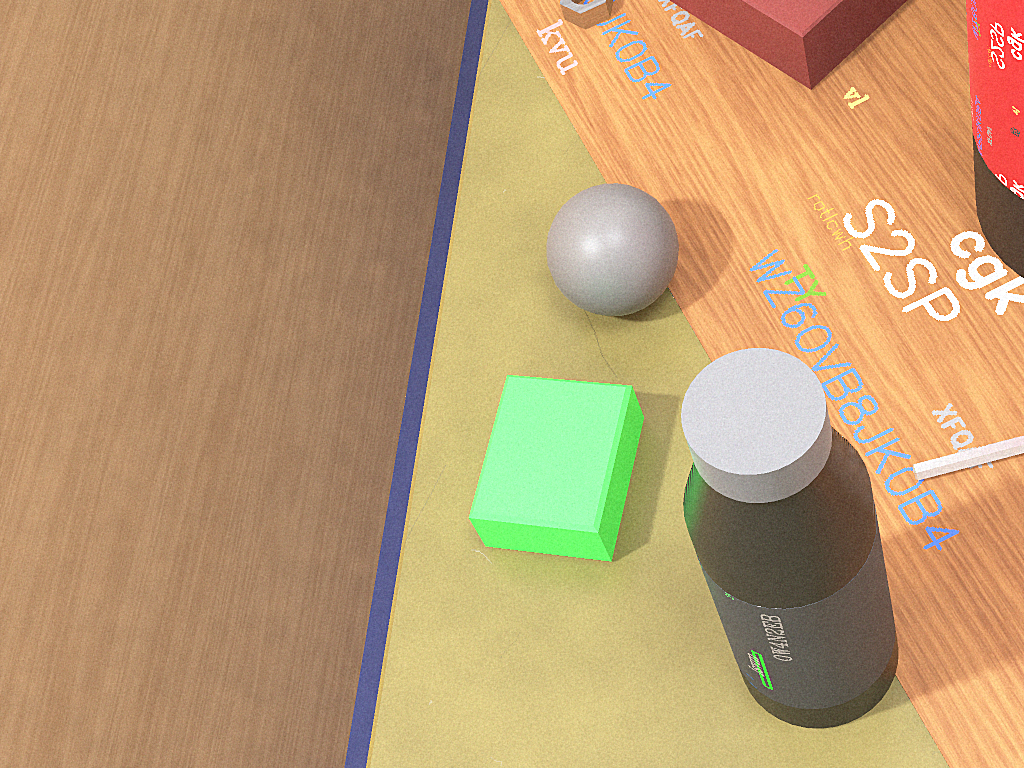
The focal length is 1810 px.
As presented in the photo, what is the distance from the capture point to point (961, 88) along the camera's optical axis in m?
0.568

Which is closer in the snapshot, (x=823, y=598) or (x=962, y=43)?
(x=823, y=598)

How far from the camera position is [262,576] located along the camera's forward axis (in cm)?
125.4

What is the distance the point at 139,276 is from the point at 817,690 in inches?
28.14

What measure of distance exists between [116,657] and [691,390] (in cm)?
73.6

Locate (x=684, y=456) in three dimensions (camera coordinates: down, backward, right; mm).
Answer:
(21, -528, 50)

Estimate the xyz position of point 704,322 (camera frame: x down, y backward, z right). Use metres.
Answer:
(-0.019, -0.548, 0.058)

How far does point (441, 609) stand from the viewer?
1.712 ft

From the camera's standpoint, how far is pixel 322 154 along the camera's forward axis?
1380mm

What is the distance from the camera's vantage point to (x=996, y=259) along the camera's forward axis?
534mm

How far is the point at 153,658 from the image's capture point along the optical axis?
3.589 feet

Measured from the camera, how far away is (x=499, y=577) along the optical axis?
52.2 cm

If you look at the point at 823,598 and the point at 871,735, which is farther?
the point at 871,735

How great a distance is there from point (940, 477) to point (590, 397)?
100mm

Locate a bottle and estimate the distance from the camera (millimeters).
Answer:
(788, 539), 389 millimeters

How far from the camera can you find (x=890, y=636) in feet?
1.506

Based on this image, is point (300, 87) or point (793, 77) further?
point (300, 87)

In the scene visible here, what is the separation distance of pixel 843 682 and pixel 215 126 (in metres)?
0.830
